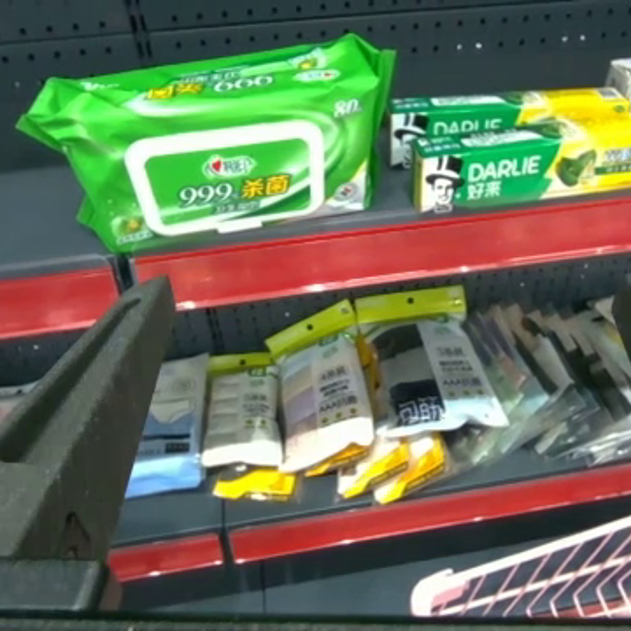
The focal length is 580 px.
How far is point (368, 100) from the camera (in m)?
0.353
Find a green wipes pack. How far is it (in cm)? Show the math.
Pixel: (218, 149)
Edges: (72, 167), (379, 122)
Size in the image = sqrt((379 - 72)**2 + (167 - 122)**2) = 310 px
True size ~ 18.9 cm
Depth = focal length * true size / size in the image = 580 * 18.9 / 310 = 35.4 cm
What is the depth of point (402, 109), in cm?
43.0
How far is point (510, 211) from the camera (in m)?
0.428
